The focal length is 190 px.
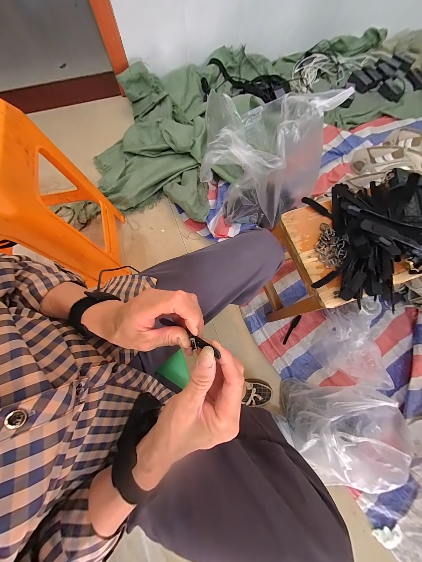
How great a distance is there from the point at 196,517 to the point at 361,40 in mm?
2215

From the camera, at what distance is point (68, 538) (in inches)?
7.23

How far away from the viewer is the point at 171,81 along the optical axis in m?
0.996

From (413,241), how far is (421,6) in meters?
1.924

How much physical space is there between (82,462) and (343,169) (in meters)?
1.343

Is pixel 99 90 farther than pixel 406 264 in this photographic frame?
Yes

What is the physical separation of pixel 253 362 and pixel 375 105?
157.2cm

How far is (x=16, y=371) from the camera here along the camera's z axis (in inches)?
6.04

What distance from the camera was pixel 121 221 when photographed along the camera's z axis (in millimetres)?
824

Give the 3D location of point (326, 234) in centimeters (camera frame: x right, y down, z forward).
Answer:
(24.3, -9.8, 39.1)

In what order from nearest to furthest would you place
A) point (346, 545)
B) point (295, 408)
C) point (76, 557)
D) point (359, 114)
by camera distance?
1. point (76, 557)
2. point (346, 545)
3. point (295, 408)
4. point (359, 114)

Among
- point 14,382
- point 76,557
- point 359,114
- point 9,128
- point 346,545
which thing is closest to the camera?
point 14,382

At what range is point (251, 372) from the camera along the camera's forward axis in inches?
27.54

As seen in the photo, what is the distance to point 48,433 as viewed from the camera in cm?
14.4

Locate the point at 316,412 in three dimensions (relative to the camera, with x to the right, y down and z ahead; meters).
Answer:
(0.297, 0.372, 0.523)

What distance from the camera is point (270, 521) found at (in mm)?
239

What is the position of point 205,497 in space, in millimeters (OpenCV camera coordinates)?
(-8, 310, 264)

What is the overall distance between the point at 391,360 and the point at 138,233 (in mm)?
1134

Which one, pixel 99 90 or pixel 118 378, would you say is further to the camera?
pixel 99 90

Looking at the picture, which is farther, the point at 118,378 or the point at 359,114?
the point at 359,114

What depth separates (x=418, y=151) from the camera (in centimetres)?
46.1

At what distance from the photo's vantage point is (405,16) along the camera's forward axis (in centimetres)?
112.8

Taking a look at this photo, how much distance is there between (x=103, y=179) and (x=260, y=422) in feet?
3.367
